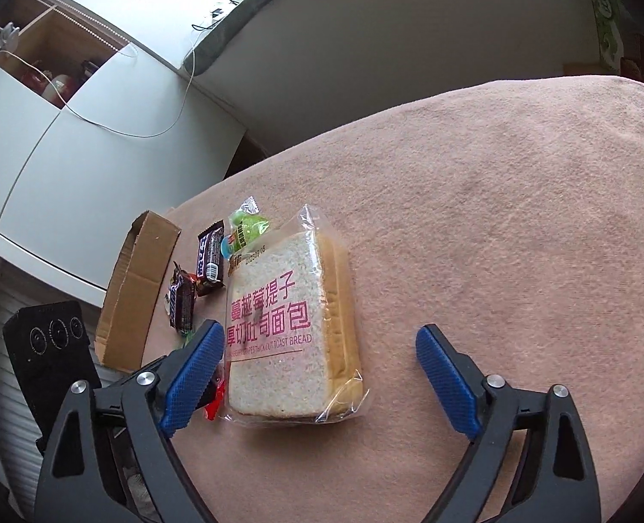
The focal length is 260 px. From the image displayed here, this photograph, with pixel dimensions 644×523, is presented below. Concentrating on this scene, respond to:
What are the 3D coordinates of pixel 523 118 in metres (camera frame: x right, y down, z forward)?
(0.132, -0.091, 0.114)

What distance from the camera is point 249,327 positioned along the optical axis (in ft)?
0.47

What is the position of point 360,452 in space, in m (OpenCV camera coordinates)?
(0.020, 0.098, 0.109)

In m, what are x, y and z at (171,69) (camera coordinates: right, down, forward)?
(-0.447, -0.568, 0.530)

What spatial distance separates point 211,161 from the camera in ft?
2.20

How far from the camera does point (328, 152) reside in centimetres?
21.7

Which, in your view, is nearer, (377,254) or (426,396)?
(426,396)

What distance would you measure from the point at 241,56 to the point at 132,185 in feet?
1.40

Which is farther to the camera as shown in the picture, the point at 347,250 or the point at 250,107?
the point at 250,107

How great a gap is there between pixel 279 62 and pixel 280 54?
0.086 ft

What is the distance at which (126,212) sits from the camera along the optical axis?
475mm

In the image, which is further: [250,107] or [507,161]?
[250,107]

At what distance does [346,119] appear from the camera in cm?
66.9

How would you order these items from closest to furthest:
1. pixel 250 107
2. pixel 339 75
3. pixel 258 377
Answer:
pixel 258 377 < pixel 339 75 < pixel 250 107

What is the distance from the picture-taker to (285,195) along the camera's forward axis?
231 millimetres

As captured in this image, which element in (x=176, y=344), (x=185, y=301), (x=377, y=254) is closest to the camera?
(x=377, y=254)

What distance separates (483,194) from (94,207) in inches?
25.96

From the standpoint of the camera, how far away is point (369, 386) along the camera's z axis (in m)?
0.12

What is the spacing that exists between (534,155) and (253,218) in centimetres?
22.0

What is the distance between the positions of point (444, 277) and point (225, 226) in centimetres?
23.6

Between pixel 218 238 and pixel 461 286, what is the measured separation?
8.97 inches

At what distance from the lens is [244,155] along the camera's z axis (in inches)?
32.57

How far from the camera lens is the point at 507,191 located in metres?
0.11
